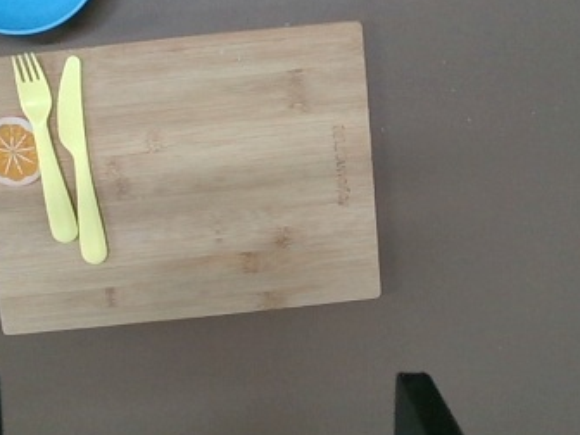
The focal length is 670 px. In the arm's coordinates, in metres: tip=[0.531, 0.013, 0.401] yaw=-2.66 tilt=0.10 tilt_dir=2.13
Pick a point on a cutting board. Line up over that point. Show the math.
Cutting board: at (230, 137)
Spot straight below the gripper: (225, 122)
Gap right in the image ≈ 0.003 m
Gap up in the image ≈ -0.013 m
Image right, in the arm's axes = (cos(yaw), sin(yaw)) = (cos(-2.66), sin(-2.66)) = (-0.886, -0.463)
Image up, in the arm's axes = (-sin(yaw), cos(yaw)) = (0.463, -0.886)
Move = gap right * image right + gap up * image up = 0.003 * (-0.886, -0.463) + (-0.013) * (0.463, -0.886) = (-0.009, 0.010) m
New position = tip + move = (0.531, 0.013) + (-0.009, 0.010) = (0.522, 0.023) m
Distance to move = sqrt((-0.009)^2 + 0.010^2) = 0.013 m
Already lined up (within 0.02 m)? 0.013 < 0.02, so yes
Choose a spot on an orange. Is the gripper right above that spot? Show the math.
Orange: at (7, 145)
Spot straight below the gripper: (225, 122)
Gap right in the image ≈ -0.179 m
Gap up in the image ≈ -0.014 m
Image right, in the arm's axes = (cos(yaw), sin(yaw)) = (cos(-2.66), sin(-2.66)) = (-0.886, -0.463)
Image up, in the arm's axes = (-sin(yaw), cos(yaw)) = (0.463, -0.886)
Move = gap right * image right + gap up * image up = -0.179 * (-0.886, -0.463) + (-0.014) * (0.463, -0.886) = (0.152, 0.095) m
New position = tip + move = (0.531, 0.013) + (0.152, 0.095) = (0.683, 0.108) m
Distance to move = sqrt(0.152^2 + 0.095^2) = 0.179 m
Lined up (within 0.02 m)? 0.179 >= 0.02, so no
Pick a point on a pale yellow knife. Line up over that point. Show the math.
Pale yellow knife: at (69, 102)
Spot straight below the gripper: (225, 122)
Gap right in the image ≈ -0.126 m
Gap up in the image ≈ 0.020 m
Image right, in the arm's axes = (cos(yaw), sin(yaw)) = (cos(-2.66), sin(-2.66)) = (-0.886, -0.463)
Image up, in the arm's axes = (-sin(yaw), cos(yaw)) = (0.463, -0.886)
Move = gap right * image right + gap up * image up = -0.126 * (-0.886, -0.463) + 0.020 * (0.463, -0.886) = (0.121, 0.041) m
New position = tip + move = (0.531, 0.013) + (0.121, 0.041) = (0.652, 0.054) m
Distance to move = sqrt(0.121^2 + 0.041^2) = 0.128 m
Already lined up (within 0.02 m)? 0.128 >= 0.02, so no
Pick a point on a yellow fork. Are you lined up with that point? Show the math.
Yellow fork: at (35, 94)
Spot straight below the gripper: (225, 122)
Gap right in the image ≈ -0.152 m
Gap up in the image ≈ 0.028 m
Image right, in the arm's axes = (cos(yaw), sin(yaw)) = (cos(-2.66), sin(-2.66)) = (-0.886, -0.463)
Image up, in the arm's axes = (-sin(yaw), cos(yaw)) = (0.463, -0.886)
Move = gap right * image right + gap up * image up = -0.152 * (-0.886, -0.463) + 0.028 * (0.463, -0.886) = (0.148, 0.046) m
New position = tip + move = (0.531, 0.013) + (0.148, 0.046) = (0.679, 0.059) m
Distance to move = sqrt(0.148^2 + 0.046^2) = 0.155 m
Lined up (within 0.02 m)? 0.155 >= 0.02, so no
